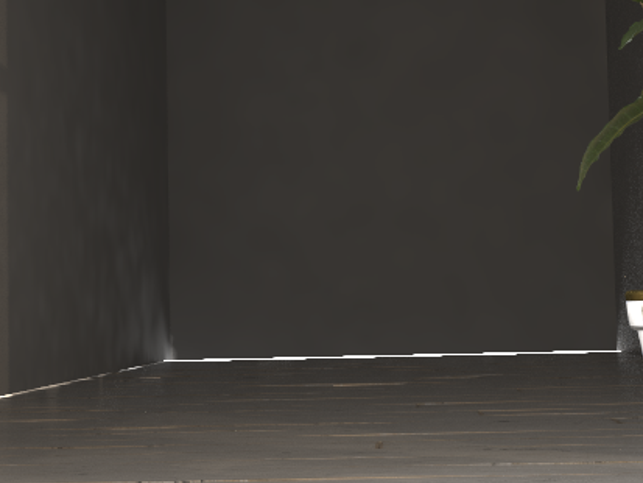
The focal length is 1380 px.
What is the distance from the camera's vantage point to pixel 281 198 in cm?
823

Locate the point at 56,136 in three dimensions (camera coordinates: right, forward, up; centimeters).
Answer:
(-109, 571, 43)

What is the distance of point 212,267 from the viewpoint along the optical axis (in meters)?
8.23

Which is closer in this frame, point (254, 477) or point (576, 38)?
point (254, 477)

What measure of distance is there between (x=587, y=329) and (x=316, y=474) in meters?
5.92

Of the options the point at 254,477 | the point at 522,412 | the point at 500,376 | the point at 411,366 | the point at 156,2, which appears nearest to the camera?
the point at 254,477

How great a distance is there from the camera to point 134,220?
286 inches

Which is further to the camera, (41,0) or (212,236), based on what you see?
(212,236)

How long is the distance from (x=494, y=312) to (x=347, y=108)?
149cm

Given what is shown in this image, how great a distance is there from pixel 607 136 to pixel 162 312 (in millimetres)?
6353

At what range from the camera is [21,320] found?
16.9ft

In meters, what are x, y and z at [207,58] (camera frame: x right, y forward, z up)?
(-0.68, 8.29, 1.10)

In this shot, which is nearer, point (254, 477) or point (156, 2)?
point (254, 477)

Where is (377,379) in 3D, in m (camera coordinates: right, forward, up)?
(0.22, 5.49, -0.55)

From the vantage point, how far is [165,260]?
813cm

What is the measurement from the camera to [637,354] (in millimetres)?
7280

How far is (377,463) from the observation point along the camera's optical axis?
2495 mm

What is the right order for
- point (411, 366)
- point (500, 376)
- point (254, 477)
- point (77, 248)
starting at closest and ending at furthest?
point (254, 477) → point (500, 376) → point (77, 248) → point (411, 366)

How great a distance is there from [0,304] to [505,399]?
73.9 inches

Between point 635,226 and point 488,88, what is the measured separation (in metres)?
1.44

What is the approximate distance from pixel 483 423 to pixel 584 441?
1.74 ft

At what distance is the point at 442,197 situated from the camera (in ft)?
26.8

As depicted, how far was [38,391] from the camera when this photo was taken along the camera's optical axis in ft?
16.9
